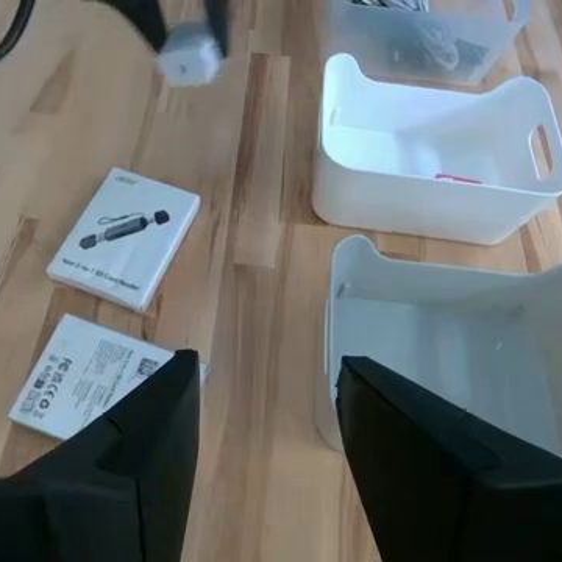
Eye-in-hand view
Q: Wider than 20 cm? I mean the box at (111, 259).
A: No
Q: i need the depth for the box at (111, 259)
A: 40.2 cm
